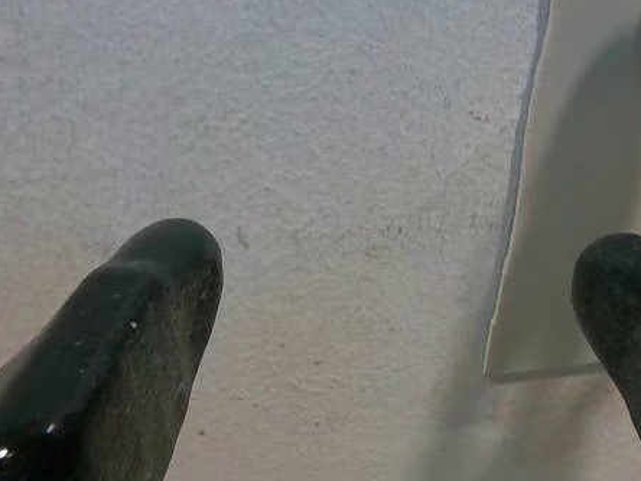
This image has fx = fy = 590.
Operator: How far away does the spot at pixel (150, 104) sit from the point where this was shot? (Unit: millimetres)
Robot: roughly 175 mm
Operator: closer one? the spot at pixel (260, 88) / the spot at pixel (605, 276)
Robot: the spot at pixel (605, 276)
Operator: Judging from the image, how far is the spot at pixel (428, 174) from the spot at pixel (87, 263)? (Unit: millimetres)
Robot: roughly 116 mm
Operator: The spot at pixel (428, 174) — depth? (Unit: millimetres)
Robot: roughly 203 mm
